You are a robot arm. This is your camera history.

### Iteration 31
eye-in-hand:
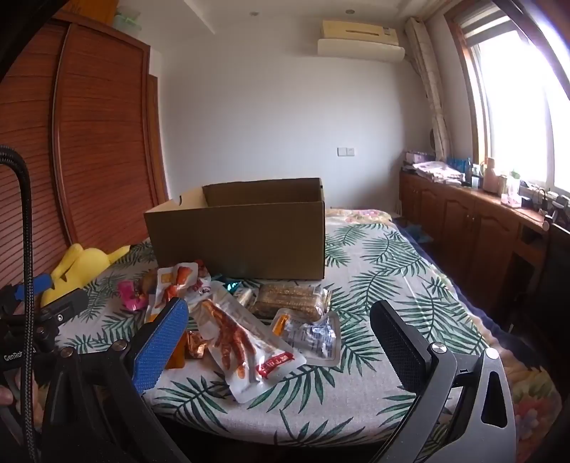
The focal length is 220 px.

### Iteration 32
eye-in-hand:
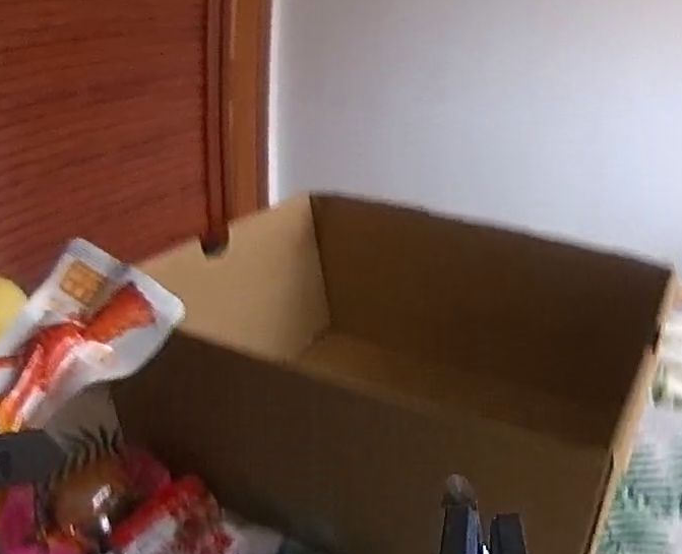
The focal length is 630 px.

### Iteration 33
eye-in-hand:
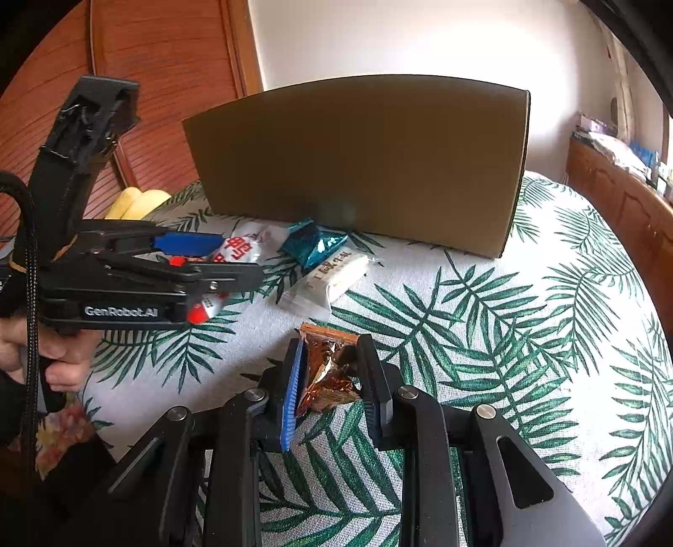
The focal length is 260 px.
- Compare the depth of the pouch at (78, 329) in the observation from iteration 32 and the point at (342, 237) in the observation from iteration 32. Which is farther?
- That would be the point at (342, 237) in the observation from iteration 32.
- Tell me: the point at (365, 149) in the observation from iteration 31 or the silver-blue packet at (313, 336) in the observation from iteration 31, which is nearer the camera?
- The silver-blue packet at (313, 336) in the observation from iteration 31, I think.
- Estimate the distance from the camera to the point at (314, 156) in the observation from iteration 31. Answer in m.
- Depth: 2.03 m.
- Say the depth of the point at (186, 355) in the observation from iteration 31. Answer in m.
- It's about 0.20 m away.
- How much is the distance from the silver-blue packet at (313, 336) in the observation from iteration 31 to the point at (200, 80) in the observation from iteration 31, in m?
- Looks like 2.50 m.
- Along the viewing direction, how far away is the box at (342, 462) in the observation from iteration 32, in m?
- I'd say 0.26 m.
